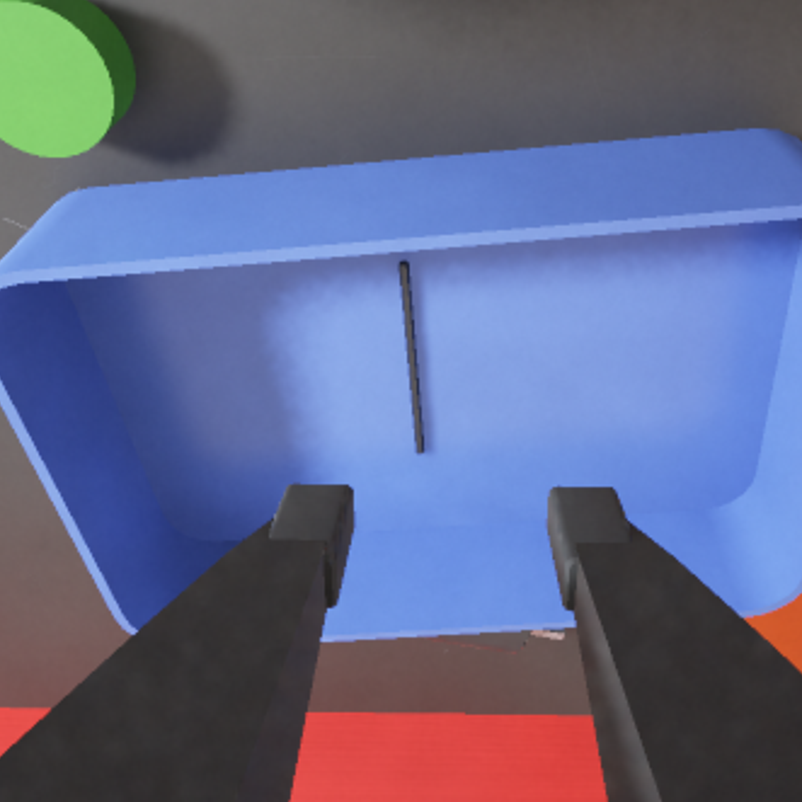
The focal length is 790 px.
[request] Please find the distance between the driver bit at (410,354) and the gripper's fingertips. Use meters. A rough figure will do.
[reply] The driver bit at (410,354) is 0.17 meters away.
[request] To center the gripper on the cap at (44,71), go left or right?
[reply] Pretty sure it's left.
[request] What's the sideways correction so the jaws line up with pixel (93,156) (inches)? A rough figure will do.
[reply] Should be 4 inches to the left.
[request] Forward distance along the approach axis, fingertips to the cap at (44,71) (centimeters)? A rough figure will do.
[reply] I'd say 13 centimeters.
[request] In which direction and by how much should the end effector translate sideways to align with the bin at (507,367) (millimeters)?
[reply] Roughly 20 millimeters to the right.
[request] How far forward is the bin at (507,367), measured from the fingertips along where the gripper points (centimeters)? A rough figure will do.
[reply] About 18 centimeters along the axis.
